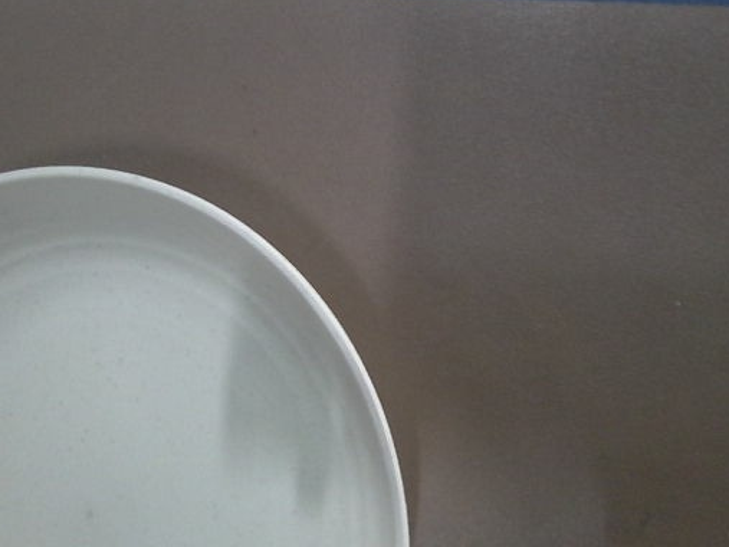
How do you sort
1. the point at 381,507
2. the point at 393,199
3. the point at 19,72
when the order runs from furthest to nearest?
the point at 19,72
the point at 393,199
the point at 381,507

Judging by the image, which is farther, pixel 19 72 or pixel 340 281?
pixel 19 72

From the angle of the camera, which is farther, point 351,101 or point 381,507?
point 351,101

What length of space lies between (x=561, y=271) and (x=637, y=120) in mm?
49

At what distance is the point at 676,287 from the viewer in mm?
184

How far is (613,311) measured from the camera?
18.8 centimetres

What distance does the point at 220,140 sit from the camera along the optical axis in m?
0.213

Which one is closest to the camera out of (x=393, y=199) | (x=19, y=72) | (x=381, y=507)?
(x=381, y=507)

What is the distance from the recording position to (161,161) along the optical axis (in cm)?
21.7

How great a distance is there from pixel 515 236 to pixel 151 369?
11.8cm

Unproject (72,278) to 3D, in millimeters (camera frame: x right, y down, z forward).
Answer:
(-92, 1, 214)

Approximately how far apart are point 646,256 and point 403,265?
7.0 centimetres

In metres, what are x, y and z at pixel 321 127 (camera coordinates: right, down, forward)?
(-0.013, -0.046, 0.206)

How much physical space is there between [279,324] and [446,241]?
5.5cm

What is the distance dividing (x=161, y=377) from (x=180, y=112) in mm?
84

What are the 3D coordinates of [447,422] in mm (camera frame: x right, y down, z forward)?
(25, 44, 196)

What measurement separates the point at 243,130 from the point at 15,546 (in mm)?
149

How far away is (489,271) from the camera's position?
0.195 meters

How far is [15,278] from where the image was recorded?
0.217 m

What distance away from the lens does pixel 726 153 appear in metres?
0.182

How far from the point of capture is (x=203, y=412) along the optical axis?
0.676ft

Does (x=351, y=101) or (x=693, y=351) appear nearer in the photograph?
(x=693, y=351)

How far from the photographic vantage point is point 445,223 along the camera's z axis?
0.649 ft
